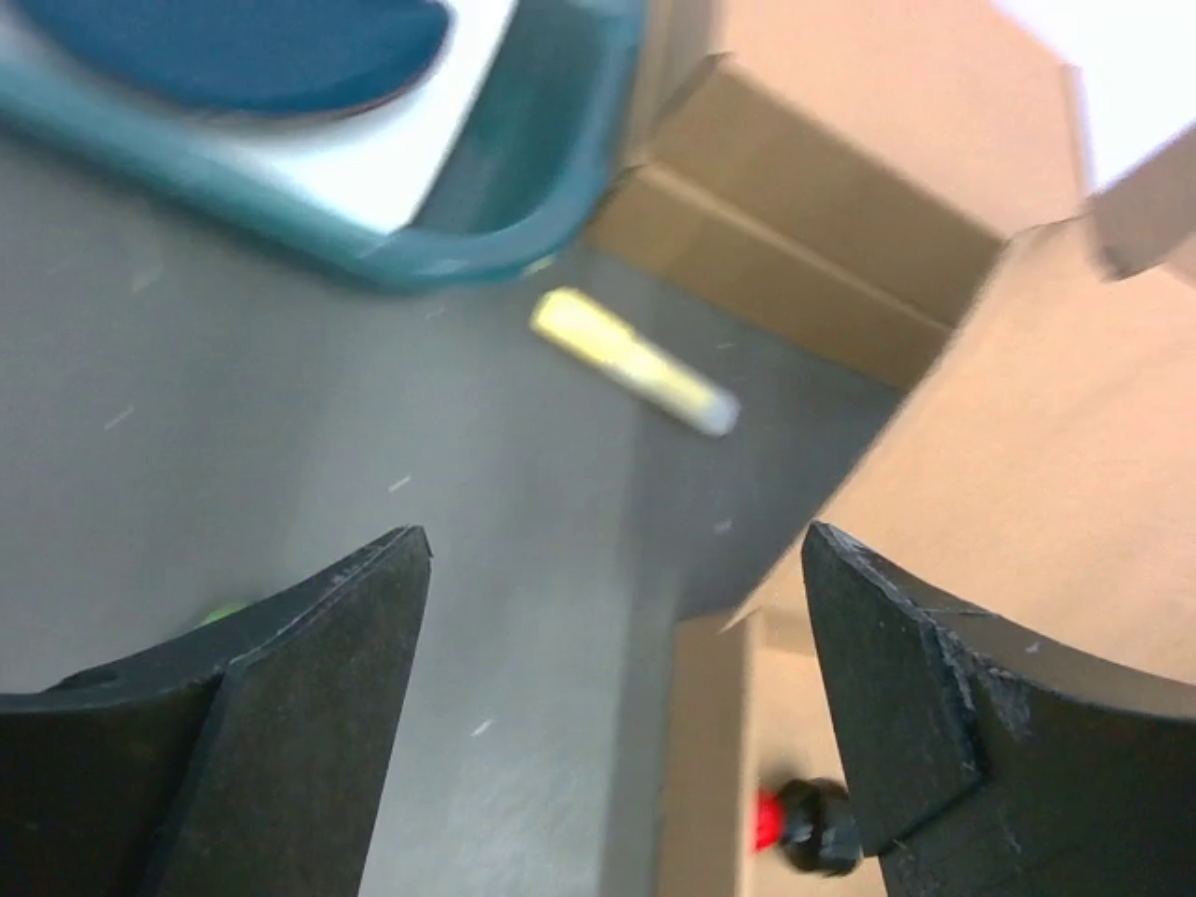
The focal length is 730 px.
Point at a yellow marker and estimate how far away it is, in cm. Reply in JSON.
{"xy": [567, 316], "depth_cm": 35.7}
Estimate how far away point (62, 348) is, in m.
0.265
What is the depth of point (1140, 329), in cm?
24.6
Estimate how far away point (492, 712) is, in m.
0.301
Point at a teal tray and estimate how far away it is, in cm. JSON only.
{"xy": [567, 73], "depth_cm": 34.5}
